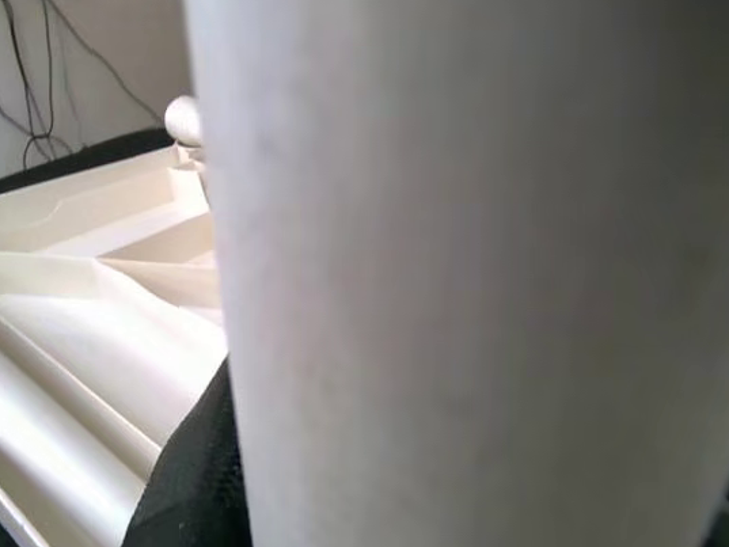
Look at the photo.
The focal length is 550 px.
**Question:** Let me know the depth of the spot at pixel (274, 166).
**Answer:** Around 5.1 centimeters.

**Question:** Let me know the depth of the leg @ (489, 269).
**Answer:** Around 5.0 centimeters.

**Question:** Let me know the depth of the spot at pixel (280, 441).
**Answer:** Around 6.2 centimeters.

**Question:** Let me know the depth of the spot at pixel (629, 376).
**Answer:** Around 5.4 centimeters.

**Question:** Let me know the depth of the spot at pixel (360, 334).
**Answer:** Around 5.3 centimeters.

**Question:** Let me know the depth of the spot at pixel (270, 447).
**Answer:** Around 6.3 centimeters.

